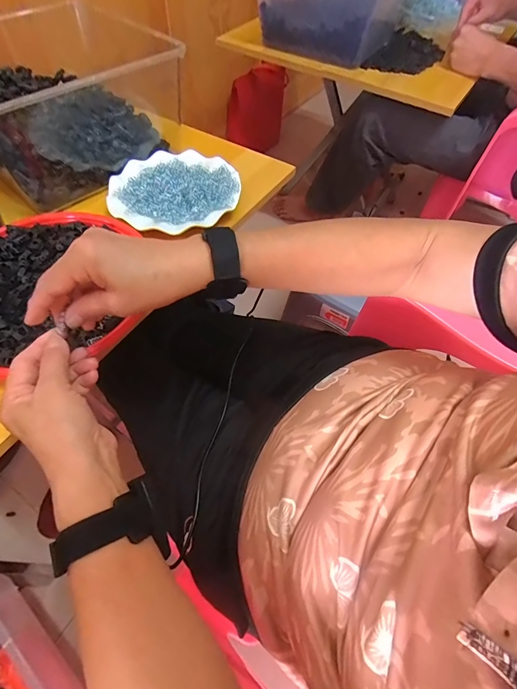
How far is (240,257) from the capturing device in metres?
0.293

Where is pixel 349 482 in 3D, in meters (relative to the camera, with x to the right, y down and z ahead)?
(0.067, 0.102, 0.264)

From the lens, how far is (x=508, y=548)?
19.0 centimetres

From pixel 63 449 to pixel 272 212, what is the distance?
1209mm

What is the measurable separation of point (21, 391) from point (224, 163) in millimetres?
431

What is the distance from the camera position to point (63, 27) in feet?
2.474

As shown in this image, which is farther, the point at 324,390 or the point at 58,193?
the point at 58,193

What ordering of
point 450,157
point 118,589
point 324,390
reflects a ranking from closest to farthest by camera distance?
1. point 118,589
2. point 324,390
3. point 450,157

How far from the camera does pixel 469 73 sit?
805mm

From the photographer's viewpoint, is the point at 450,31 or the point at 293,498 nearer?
the point at 293,498

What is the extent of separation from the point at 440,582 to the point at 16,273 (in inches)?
18.63

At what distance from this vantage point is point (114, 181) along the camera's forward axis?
51.9 centimetres

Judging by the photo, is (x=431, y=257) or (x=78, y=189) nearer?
(x=431, y=257)

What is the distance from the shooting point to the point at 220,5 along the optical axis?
1063 millimetres

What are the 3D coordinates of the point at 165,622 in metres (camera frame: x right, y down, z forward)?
(-0.059, 0.177, 0.230)

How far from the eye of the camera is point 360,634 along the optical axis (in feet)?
0.670

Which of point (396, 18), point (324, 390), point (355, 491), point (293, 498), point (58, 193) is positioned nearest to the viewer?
point (355, 491)

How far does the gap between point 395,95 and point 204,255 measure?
761mm

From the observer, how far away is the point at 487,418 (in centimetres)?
23.5

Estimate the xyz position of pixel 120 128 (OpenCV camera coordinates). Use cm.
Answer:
(-21.7, -34.0, 56.6)

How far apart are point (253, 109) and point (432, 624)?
1616 mm

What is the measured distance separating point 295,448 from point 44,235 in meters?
0.403

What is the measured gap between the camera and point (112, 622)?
0.216 meters
